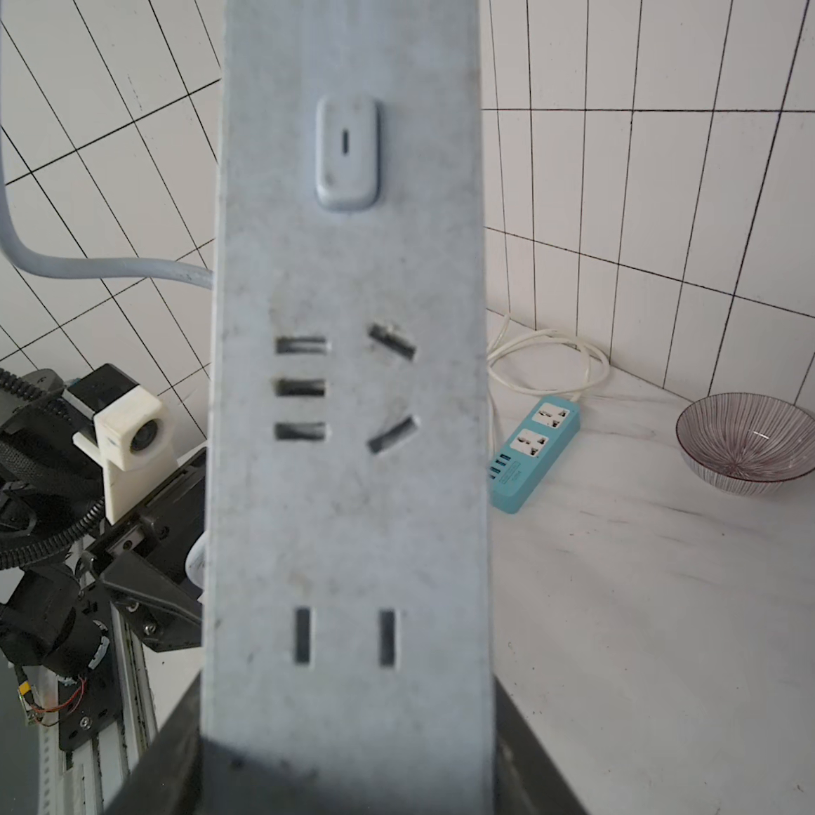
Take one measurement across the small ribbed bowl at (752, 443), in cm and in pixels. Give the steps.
Actual size ≈ 10.5 cm
Opposite edges: (734, 392), (771, 490)
Size in pixels = √((771 - 734)² + (490 - 392)²) = 105 px
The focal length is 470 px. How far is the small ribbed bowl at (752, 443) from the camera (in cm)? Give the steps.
Distance = focal length · actual size / size in pixels = 470 · 10.5 / 105 = 47.0 cm
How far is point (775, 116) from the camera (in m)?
0.386
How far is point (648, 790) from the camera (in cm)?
35.7
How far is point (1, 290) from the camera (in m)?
0.623
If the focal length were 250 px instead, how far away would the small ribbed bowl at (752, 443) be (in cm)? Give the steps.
Distance = focal length · actual size / size in pixels = 250 · 10.5 / 105 = 25.0 cm
